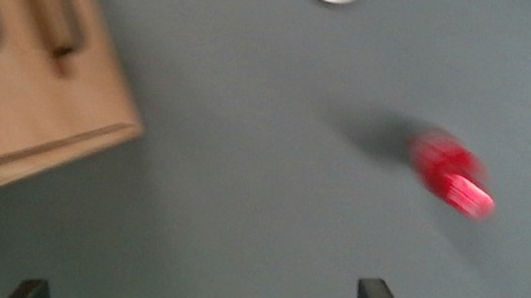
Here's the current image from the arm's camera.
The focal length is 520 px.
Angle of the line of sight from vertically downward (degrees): 15
